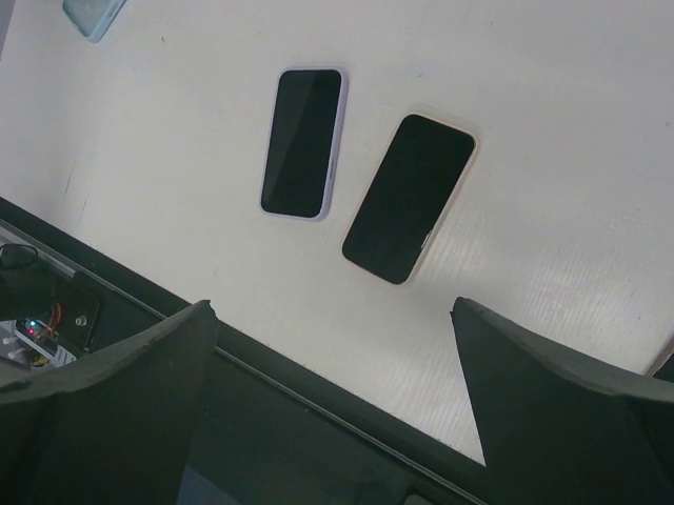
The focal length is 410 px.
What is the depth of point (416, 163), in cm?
36.2
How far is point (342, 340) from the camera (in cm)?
39.6
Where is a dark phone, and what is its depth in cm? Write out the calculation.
Location: (427, 157)
Edge pixels: (370, 271), (443, 125)
Span in the image = √((443 − 370)² + (271 − 125)²) = 163 px
Physical span ≈ 14.3 cm
Distance from the camera = focal length × physical span ÷ span in the image = 410 × 14.3 ÷ 163 = 36.0 cm
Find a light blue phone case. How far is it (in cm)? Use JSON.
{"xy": [92, 16], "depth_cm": 52.6}
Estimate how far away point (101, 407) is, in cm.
7.7
